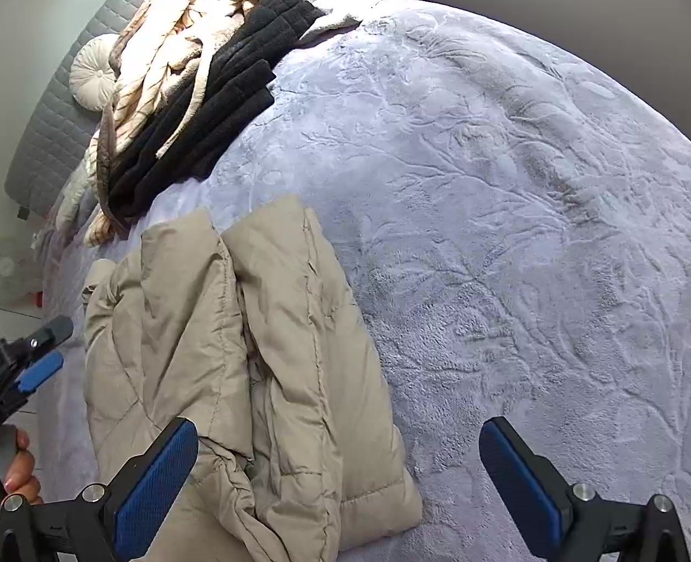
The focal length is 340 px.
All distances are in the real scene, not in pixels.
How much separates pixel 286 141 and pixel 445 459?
0.320 meters

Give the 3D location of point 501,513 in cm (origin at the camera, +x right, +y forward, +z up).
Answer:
(8.3, 12.8, -11.7)

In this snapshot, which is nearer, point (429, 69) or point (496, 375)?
point (496, 375)

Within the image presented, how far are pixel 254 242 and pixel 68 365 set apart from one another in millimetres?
872

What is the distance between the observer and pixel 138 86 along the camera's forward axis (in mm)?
388

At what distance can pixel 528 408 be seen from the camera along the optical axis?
14.6 cm

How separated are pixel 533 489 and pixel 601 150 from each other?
204 millimetres

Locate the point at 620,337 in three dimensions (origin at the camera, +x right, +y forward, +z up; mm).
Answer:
(143, 128, -23)

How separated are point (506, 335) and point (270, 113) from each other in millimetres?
357

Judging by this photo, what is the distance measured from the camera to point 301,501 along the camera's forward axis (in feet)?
0.405

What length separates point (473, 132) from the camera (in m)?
0.204

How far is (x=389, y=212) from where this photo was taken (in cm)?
22.9

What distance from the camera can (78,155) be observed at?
1079 mm

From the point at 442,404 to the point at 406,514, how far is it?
6.5cm

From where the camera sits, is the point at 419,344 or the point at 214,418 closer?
the point at 214,418

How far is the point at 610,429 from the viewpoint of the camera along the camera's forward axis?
4.54 inches

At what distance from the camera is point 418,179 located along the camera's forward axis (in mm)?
221

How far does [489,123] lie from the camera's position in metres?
0.200

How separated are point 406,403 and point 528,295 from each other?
9.5 cm

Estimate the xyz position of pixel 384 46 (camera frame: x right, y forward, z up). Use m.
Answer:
(0.043, 0.304, 0.263)

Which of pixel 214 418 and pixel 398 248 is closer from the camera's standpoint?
pixel 214 418
